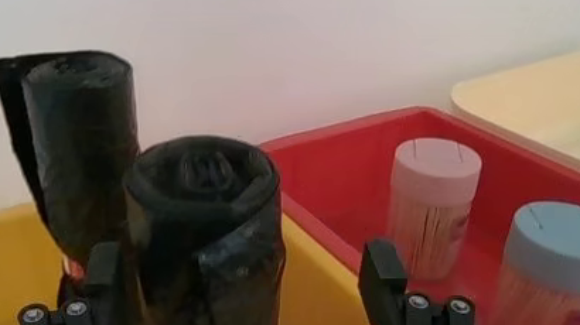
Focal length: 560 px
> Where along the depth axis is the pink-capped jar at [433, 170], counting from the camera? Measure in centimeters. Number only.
35.3
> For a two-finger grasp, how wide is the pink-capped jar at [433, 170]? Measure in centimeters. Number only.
5.1
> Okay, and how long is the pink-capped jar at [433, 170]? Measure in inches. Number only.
3.8
